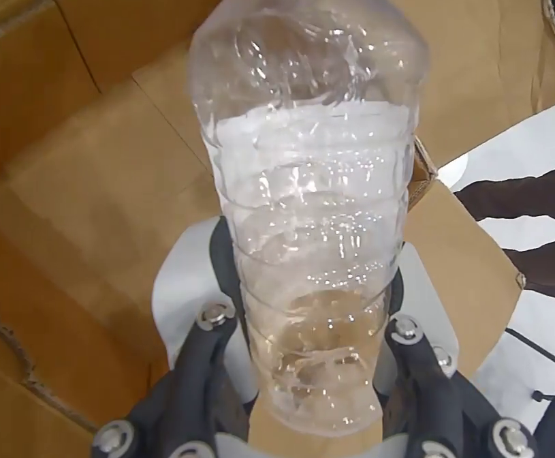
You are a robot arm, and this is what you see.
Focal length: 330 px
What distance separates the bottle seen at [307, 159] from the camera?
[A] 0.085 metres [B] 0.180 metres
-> A
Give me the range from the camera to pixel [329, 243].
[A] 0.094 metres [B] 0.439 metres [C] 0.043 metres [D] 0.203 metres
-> A
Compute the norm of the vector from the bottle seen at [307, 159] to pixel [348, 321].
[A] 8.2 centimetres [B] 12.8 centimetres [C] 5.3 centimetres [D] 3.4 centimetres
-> C
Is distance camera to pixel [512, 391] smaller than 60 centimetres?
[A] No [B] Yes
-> A
